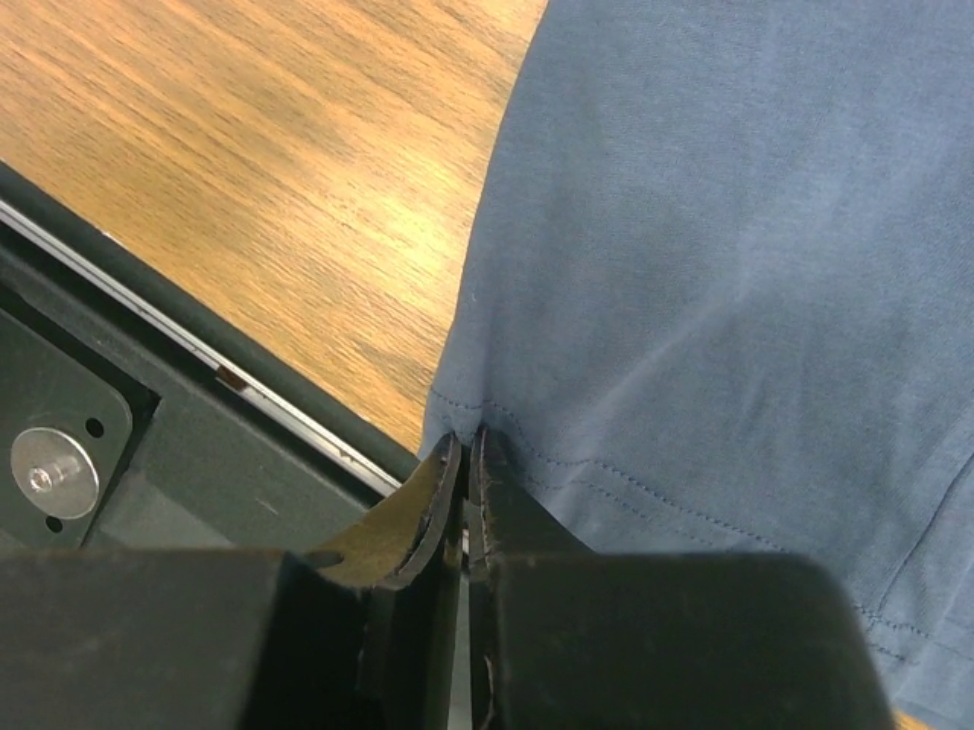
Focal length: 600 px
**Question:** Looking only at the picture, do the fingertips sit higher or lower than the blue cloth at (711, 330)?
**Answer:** lower

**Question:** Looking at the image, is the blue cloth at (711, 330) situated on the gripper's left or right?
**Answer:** right

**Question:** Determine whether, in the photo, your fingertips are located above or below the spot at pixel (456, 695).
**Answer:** above

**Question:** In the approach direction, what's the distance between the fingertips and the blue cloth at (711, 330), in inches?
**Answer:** 0.5

